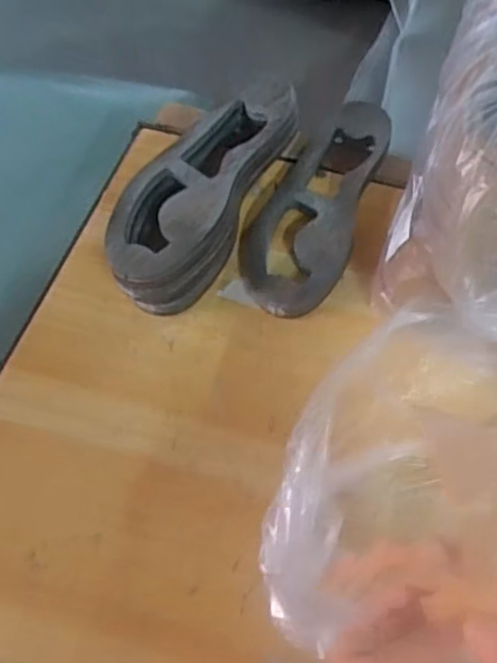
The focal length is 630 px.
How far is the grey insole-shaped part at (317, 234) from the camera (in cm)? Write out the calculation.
Opposite edges: (390, 119), (255, 303)
Real size ≈ 25.7 cm
Apparent size = √((390 - 255)² + (303 - 119)²) = 228 px
Distance from the camera = focal length · real size / apparent size = 630 · 25.7 / 228 = 71.0 cm
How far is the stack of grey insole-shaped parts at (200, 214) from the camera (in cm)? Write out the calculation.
Opposite edges: (284, 88), (161, 316)
Real size ≈ 28.0 cm
Apparent size = √((284 - 161)² + (316 - 88)²) = 259 px
Distance from the camera = focal length · real size / apparent size = 630 · 28.0 / 259 = 68.1 cm
